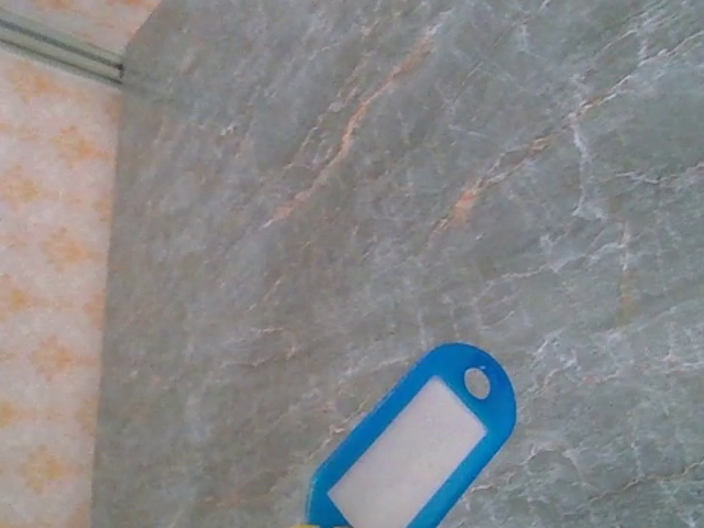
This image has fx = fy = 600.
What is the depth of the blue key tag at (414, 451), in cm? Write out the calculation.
Actual size ≈ 2.1 cm
Endpoints: (369, 414), (463, 491)
Size in pixels = √((463 - 369)² + (491 - 414)²) = 122 px
Distance = focal length × actual size / size in pixels = 600 × 2.1 / 122 = 10.3 cm
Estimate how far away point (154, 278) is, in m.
0.596
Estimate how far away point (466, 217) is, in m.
0.291
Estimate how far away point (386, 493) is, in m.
0.104
